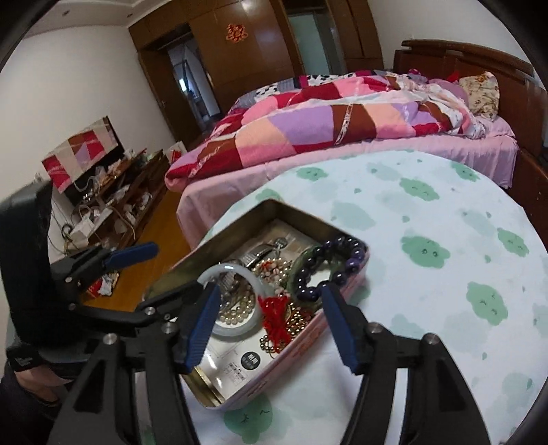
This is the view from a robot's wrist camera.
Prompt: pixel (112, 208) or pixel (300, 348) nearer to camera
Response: Pixel (300, 348).

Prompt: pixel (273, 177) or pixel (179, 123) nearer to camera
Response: Pixel (273, 177).

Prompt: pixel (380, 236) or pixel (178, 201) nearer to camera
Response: Pixel (380, 236).

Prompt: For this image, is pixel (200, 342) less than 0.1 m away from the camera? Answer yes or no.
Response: Yes.

